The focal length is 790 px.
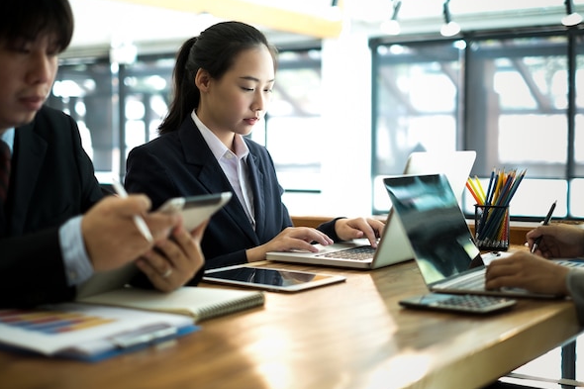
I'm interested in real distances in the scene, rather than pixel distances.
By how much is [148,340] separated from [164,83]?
10.4 meters

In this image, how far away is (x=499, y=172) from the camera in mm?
2432

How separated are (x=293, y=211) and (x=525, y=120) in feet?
10.2

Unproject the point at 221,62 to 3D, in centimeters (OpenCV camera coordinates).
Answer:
(-23, -42, 252)

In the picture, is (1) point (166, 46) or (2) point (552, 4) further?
(1) point (166, 46)

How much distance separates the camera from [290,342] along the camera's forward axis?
119cm

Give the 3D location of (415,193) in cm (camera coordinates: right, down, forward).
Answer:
(27, 0, 175)

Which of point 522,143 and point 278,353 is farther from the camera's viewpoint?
point 522,143

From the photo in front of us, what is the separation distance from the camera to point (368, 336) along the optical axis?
125 cm

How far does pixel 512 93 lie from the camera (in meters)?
9.04

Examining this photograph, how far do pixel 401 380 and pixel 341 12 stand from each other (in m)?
8.38

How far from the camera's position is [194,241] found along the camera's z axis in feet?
4.47

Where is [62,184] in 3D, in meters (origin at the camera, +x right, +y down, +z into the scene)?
(-0.45, -0.02, 1.55)

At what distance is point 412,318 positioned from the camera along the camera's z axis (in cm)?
140

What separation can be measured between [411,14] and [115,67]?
4627mm

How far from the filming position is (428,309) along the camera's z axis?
146 cm

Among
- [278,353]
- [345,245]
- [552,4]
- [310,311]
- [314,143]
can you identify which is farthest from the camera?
[314,143]

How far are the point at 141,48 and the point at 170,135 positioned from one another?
9038 millimetres

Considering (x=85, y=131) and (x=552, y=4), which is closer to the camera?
(x=552, y=4)

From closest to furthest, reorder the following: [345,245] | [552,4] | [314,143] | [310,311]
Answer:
1. [310,311]
2. [345,245]
3. [552,4]
4. [314,143]

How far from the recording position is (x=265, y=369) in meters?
1.05

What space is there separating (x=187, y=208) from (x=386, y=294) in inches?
23.2

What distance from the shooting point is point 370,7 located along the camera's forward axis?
9.20 meters
